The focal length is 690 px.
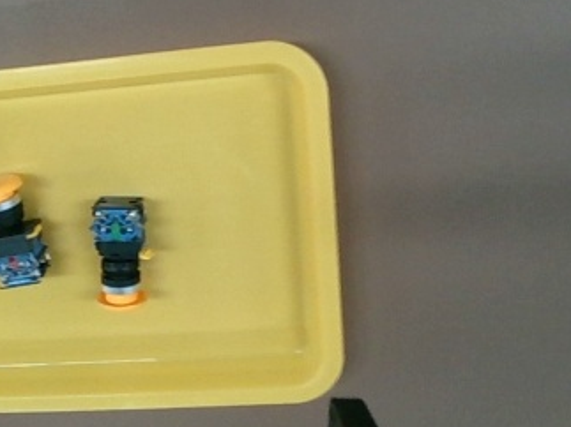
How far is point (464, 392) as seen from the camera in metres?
0.548

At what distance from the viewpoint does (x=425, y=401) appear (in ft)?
1.807

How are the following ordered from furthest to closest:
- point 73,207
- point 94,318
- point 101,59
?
point 94,318 → point 73,207 → point 101,59

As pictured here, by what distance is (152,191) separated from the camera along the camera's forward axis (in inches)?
19.18

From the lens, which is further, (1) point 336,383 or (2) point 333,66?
(1) point 336,383

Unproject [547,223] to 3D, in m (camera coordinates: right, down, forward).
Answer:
(0.178, 0.006, 0.504)

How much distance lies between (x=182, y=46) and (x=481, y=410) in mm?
353

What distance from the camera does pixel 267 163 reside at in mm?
483

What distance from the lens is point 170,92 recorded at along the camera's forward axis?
0.462m

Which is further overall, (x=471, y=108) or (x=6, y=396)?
(x=6, y=396)

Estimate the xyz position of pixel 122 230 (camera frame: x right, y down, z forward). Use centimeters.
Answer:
(-11.3, 1.2, 46.6)

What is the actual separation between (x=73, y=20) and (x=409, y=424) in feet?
1.293

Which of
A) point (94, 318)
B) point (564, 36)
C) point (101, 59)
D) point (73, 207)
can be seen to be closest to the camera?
point (101, 59)

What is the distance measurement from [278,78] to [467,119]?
0.425ft

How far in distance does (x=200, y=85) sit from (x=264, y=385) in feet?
0.741

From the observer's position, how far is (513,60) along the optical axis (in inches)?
18.29

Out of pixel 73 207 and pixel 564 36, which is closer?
pixel 564 36

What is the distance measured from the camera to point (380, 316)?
526 mm

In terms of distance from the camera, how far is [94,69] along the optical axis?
429 millimetres

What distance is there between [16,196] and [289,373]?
239mm

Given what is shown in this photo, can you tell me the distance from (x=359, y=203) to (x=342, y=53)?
10.6cm

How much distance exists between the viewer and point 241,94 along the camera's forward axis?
465 millimetres

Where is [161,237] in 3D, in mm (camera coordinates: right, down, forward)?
(-92, 17, 500)
